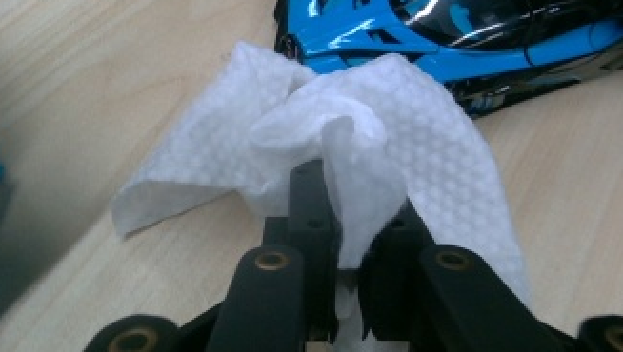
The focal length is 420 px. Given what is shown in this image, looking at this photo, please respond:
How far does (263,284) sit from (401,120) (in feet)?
0.168

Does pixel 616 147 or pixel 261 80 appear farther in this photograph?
pixel 616 147

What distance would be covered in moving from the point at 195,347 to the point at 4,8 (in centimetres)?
12.6

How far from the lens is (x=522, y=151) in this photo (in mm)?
134

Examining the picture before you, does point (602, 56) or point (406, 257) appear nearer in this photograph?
point (406, 257)

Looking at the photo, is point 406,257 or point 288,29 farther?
point 288,29

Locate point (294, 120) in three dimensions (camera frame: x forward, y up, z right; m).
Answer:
(0.087, 0.012, -0.004)

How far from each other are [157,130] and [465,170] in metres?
0.084

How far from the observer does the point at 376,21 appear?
11.5 cm

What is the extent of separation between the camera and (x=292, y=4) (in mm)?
119

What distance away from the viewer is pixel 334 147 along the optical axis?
0.264ft

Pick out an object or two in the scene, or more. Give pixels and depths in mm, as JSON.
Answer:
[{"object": "white wet wipe", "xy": [353, 132], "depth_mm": 83}]

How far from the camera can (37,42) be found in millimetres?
121

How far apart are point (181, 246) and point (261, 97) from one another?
45mm

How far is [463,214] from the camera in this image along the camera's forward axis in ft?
0.305

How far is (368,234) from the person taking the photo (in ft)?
0.253

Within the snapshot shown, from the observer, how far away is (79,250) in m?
0.104

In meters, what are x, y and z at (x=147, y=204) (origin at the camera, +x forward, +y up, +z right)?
(0.104, -0.007, -0.042)
